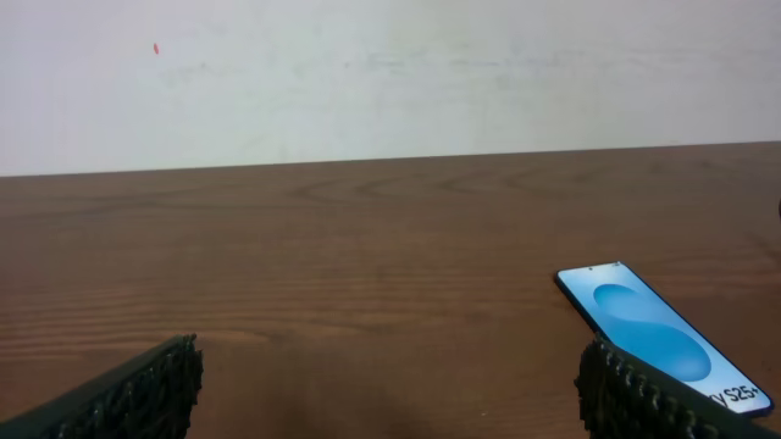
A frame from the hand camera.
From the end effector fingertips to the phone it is 0.31 m.
